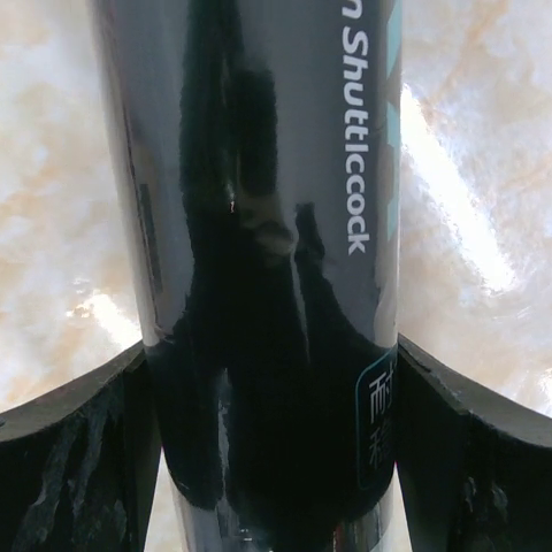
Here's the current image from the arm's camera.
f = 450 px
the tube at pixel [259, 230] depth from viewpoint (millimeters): 85
